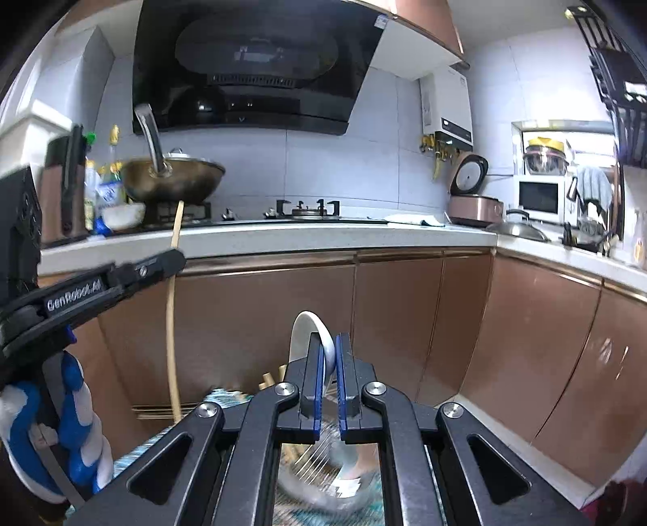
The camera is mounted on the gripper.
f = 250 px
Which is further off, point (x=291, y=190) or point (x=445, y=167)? point (x=445, y=167)
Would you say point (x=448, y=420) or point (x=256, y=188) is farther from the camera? point (x=256, y=188)
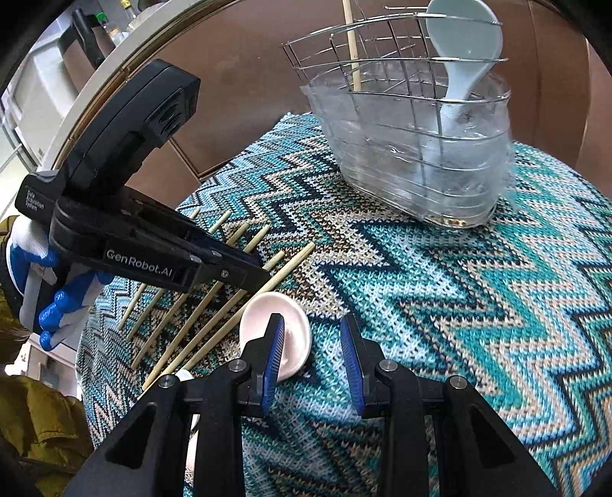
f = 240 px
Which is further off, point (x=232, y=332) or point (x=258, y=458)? point (x=232, y=332)
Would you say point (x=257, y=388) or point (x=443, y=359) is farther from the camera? point (x=443, y=359)
